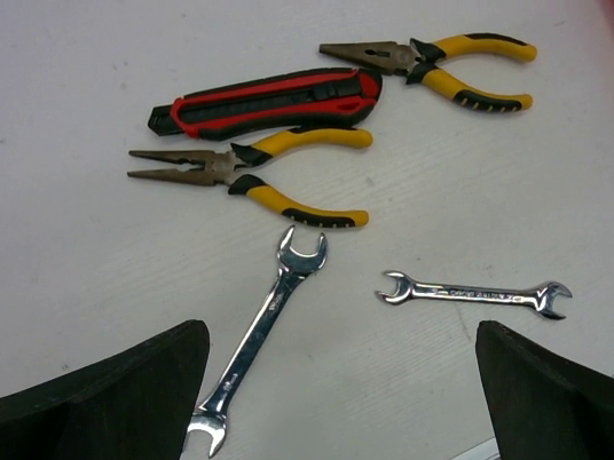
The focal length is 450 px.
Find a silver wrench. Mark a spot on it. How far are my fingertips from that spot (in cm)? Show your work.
Where the fingertips would meet: pixel (340, 330), depth ≈ 14.9 cm
Silver wrench: pixel (298, 266), depth ≈ 31.0 cm
Ahead = object depth - fingertip depth = 31.0 - 14.9 = 16.1 cm
Right of the fingertips ≈ -3.5 cm
Down from the fingertips ≈ -2.7 cm
Distance = √(ahead² + right² + down²) = √(16.1² + (-3.5)² + (-2.7)²) = 16.7 cm
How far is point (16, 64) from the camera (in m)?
0.292
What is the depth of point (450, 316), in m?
0.327
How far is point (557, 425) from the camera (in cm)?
9.0
